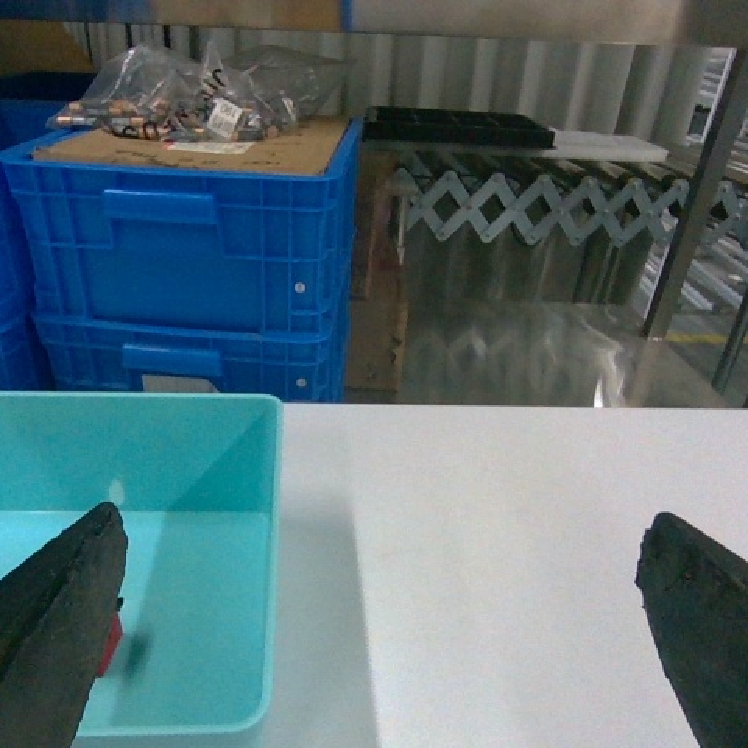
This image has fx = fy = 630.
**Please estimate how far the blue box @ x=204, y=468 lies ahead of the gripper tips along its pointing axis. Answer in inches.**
11.1 in along the approach axis.

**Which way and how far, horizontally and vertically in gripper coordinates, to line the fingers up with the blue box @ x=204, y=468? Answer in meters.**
Go 0.096 m to the left and 0.203 m down.

